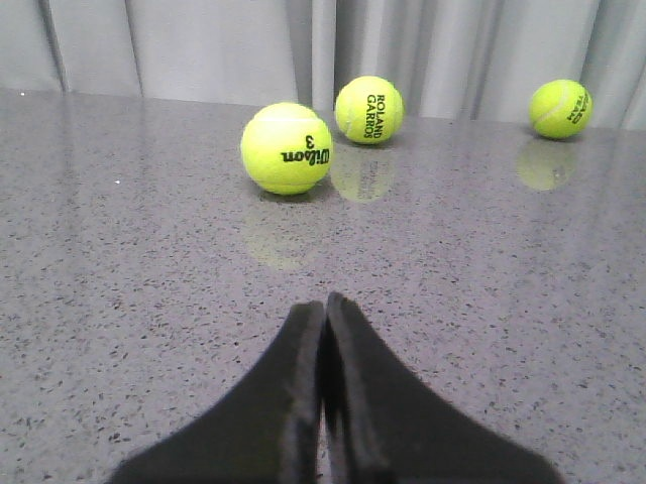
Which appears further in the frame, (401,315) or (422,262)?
(422,262)

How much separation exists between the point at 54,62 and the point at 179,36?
15.6 cm

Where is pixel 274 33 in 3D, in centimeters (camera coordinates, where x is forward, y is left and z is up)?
(58.4, 5.8, 22.0)

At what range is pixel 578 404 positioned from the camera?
203mm

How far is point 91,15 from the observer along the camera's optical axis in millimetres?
573

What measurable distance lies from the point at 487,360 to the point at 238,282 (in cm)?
12.9

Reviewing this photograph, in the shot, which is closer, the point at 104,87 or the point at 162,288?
the point at 162,288

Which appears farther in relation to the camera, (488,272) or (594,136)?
(594,136)

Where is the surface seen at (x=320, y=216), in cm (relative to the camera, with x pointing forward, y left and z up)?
(34.6, 0.2, 0.4)

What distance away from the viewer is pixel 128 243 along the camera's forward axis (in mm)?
297

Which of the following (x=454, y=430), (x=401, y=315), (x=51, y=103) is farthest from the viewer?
(x=51, y=103)

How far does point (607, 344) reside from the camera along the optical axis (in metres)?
0.239

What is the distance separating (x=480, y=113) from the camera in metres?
0.642

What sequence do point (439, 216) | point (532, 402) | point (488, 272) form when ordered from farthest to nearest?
point (439, 216), point (488, 272), point (532, 402)

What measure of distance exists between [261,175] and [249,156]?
1.6 centimetres

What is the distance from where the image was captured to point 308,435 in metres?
0.071

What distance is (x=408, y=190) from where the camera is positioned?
40.0 cm

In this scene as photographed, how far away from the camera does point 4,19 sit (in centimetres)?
57.5

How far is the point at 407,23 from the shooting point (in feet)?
1.958

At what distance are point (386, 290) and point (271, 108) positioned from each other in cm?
16.1

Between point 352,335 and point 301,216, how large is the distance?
0.252 meters

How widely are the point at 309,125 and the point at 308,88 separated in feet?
0.992

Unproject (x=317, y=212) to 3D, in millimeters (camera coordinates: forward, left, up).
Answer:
(352, 4, 7)
